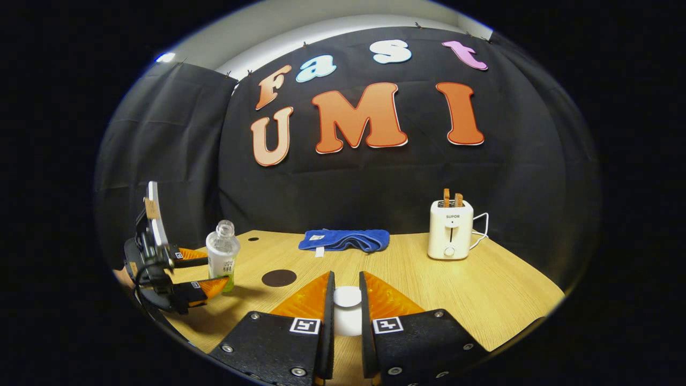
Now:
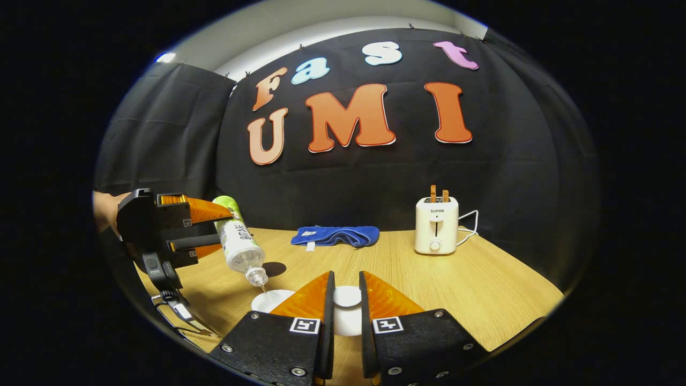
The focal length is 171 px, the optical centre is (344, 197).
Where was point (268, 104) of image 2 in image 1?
[272, 103]
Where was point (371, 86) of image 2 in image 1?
[381, 84]
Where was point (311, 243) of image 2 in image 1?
[320, 248]
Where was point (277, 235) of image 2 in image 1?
[283, 238]
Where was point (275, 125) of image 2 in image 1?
[280, 125]
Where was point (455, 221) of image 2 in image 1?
[470, 226]
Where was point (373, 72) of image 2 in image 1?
[382, 71]
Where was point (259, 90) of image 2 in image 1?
[262, 88]
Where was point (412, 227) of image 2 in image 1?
[423, 231]
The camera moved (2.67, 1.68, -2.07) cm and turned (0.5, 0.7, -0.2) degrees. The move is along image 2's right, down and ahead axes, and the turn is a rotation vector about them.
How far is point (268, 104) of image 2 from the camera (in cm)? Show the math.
Match in image 1: (272, 103)
Lens distortion: too large to triangulate
Estimated depth ≈ 67.7 cm
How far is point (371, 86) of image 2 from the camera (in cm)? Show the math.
Match in image 1: (381, 84)
Lens distortion: too large to triangulate
Estimated depth ≈ 51.7 cm
